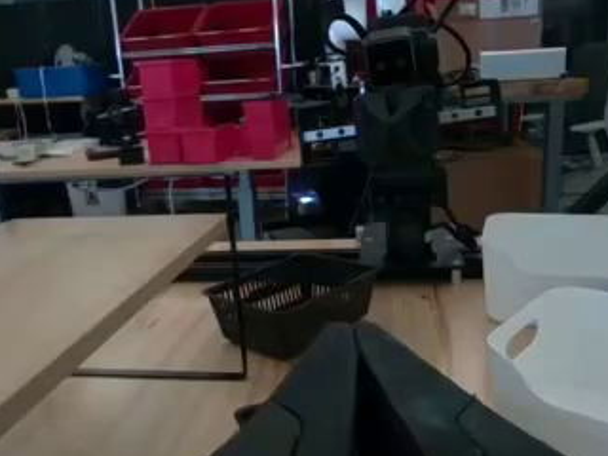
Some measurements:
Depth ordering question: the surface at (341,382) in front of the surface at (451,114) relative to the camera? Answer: yes
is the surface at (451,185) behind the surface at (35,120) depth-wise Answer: no
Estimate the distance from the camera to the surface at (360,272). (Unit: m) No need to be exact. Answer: 0.67 m
